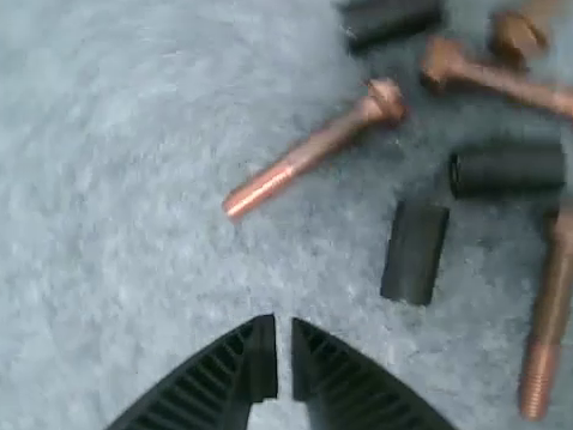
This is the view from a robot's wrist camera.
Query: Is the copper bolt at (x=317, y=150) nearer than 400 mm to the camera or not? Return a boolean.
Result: True
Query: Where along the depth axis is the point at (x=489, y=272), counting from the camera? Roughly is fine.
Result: Roughly 189 mm
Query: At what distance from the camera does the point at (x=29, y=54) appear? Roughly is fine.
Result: Roughly 221 mm
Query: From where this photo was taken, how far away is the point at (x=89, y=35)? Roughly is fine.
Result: Roughly 217 mm
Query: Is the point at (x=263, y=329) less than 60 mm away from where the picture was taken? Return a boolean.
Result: False
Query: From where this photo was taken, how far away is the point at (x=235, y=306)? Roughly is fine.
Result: Roughly 205 mm
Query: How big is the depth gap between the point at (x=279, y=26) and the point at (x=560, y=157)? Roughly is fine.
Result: Roughly 33 mm
